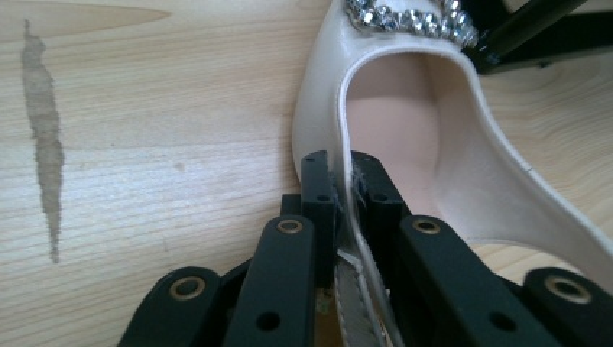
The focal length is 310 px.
checking depth order, point x=411, y=331 or point x=19, y=217 nearer the camera?
=> point x=411, y=331
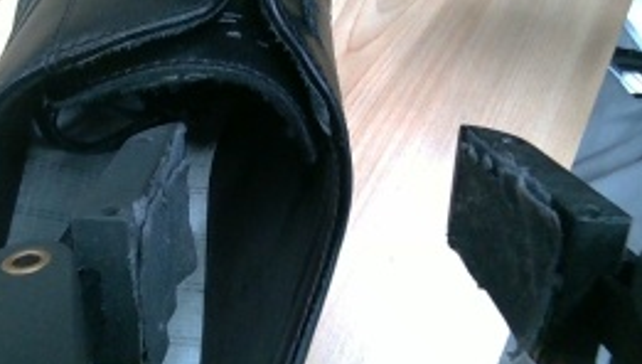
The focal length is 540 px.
checking depth order, point x=20, y=249 or point x=626, y=134 nearer the camera?
=> point x=20, y=249
